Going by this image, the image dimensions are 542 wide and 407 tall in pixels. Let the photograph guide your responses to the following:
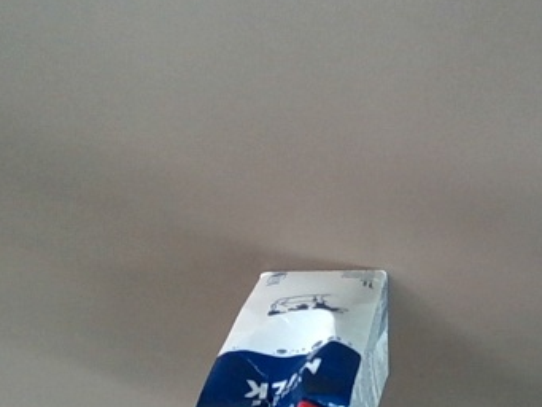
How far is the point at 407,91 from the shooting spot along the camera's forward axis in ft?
1.062

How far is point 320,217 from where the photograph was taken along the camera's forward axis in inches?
13.82

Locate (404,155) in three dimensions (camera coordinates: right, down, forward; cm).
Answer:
(7.2, -2.6, 33.2)

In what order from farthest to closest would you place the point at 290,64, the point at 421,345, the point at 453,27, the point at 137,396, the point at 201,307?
1. the point at 137,396
2. the point at 201,307
3. the point at 421,345
4. the point at 290,64
5. the point at 453,27

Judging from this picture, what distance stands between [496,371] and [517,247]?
8.0cm

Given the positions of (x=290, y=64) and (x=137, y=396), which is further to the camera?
(x=137, y=396)

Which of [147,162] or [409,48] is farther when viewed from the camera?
[147,162]

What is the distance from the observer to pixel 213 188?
1.181 ft

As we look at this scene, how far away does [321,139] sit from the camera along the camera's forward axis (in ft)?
1.114

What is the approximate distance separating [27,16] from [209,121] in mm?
110

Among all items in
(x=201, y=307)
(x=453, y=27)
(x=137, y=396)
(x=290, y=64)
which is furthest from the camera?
(x=137, y=396)

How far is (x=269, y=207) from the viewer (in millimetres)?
356

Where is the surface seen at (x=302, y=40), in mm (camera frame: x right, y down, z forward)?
(17, -83, 329)

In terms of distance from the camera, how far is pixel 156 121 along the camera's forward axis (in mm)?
357

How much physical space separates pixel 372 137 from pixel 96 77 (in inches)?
6.07

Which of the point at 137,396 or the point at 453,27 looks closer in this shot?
the point at 453,27

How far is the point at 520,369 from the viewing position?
0.348 metres

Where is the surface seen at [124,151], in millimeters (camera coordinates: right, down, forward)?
(-81, -28, 365)

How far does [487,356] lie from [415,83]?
16.5 centimetres

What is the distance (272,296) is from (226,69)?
123 mm

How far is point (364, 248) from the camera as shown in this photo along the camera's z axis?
0.350 metres

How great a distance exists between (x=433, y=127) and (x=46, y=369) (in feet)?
0.959

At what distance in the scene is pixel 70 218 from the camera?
15.09 inches
